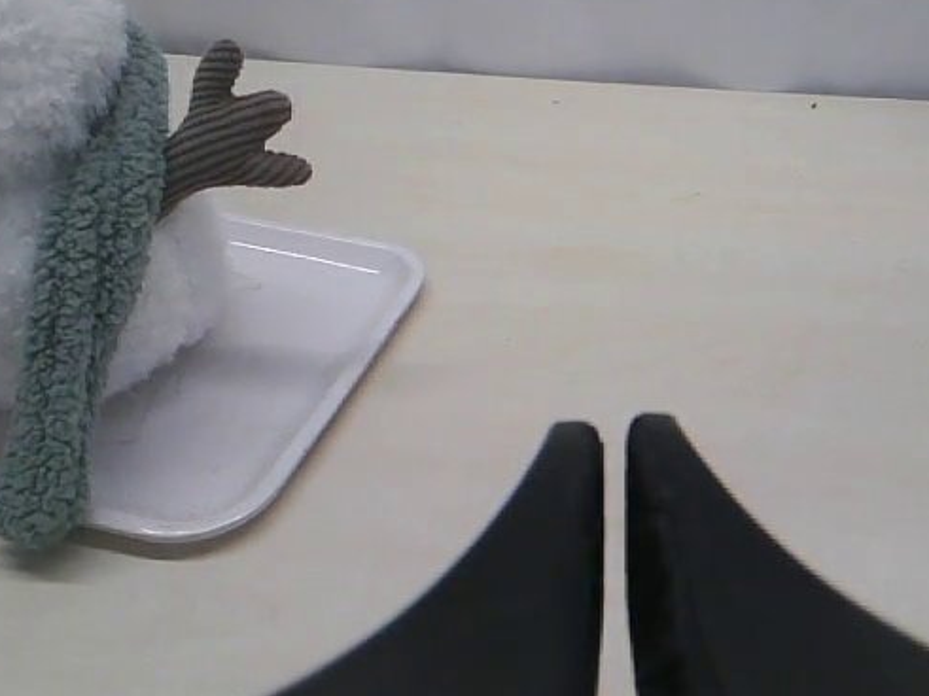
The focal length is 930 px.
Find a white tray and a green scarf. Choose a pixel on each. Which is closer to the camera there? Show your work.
White tray: pixel (193, 452), depth: about 36.6 cm
Green scarf: pixel (93, 241), depth: about 31.7 cm
Comparison: 31.7 < 36.6
Closer: green scarf
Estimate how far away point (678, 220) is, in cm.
54.1
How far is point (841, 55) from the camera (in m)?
0.69
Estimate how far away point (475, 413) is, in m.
0.40
